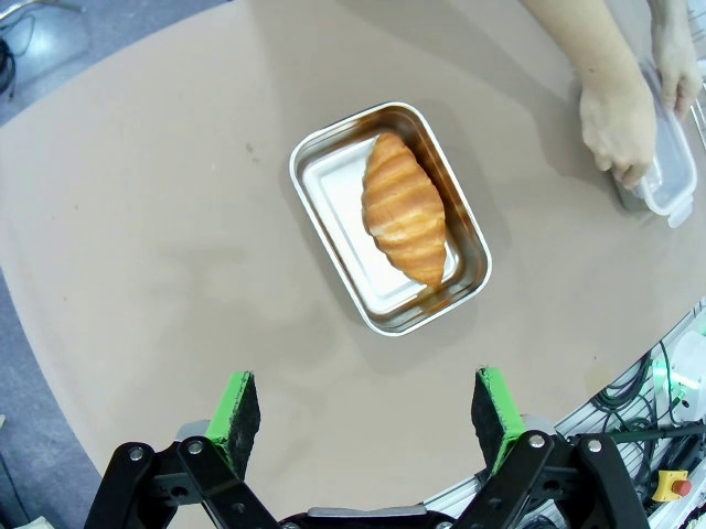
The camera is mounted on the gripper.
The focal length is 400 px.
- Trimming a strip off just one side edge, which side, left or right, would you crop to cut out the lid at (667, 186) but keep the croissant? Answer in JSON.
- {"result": "right"}
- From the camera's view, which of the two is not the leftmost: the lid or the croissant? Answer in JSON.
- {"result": "the lid"}
